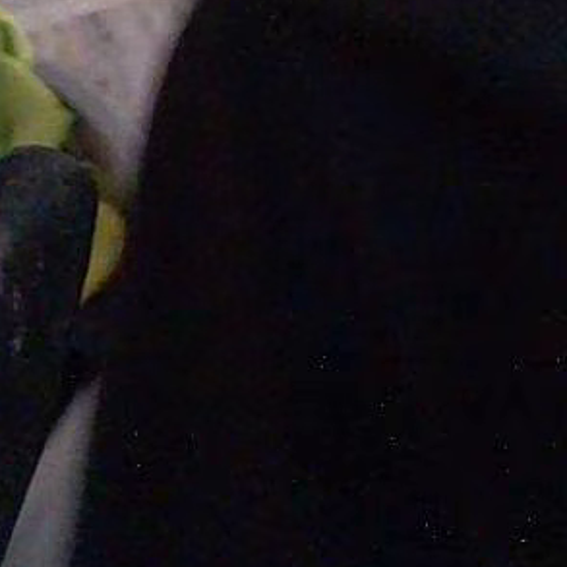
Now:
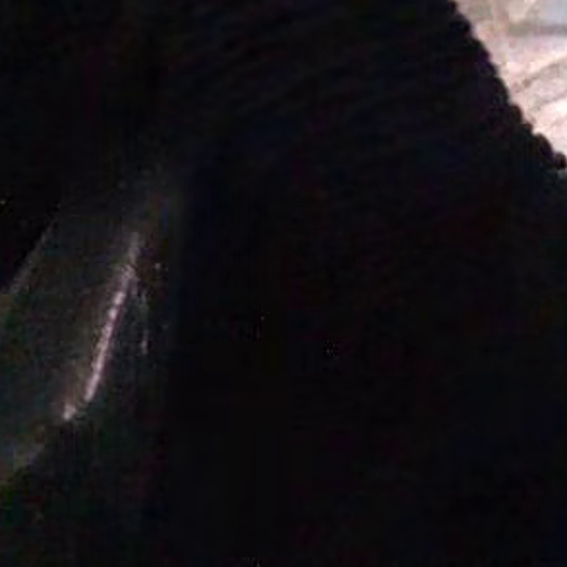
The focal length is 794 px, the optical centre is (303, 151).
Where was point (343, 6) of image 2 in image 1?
moved
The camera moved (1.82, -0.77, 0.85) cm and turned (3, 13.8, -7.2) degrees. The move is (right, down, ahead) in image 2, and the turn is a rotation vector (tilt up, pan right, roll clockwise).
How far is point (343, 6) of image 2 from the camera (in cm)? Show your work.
In image 1: it moved, so can't triangulate
Depth: about 8.6 cm
